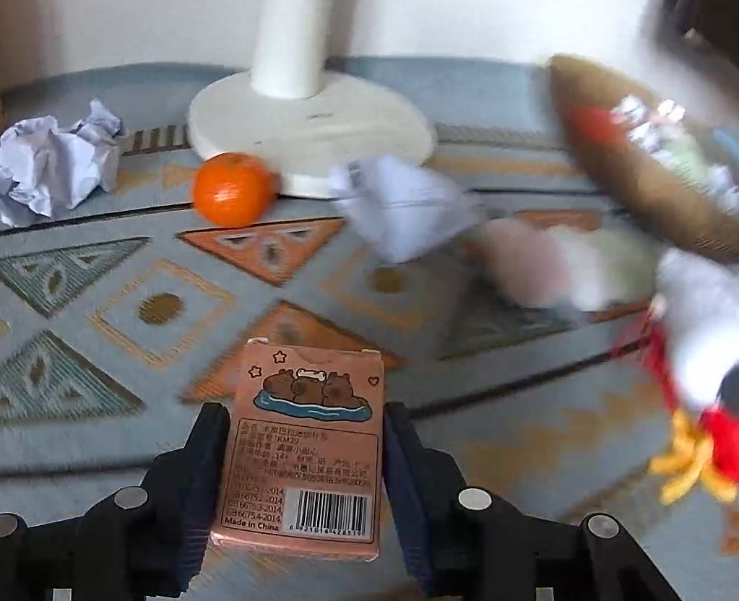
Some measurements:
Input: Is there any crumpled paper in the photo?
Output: Yes, there is crumpled white paper on the patterned cloth.
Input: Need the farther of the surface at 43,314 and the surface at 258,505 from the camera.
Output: the surface at 43,314
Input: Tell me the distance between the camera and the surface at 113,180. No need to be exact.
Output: 20 centimeters
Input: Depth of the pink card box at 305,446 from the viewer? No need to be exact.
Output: 10 centimeters
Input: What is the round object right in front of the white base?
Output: It is an orange fruit, such as a mandarin.
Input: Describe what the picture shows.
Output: A black gripper is around a small pink box with a cartoon animal picture, on a patterned cloth with an orange fruit, crumpled paper, a white stand, a plush toy and a basket of items nearby.
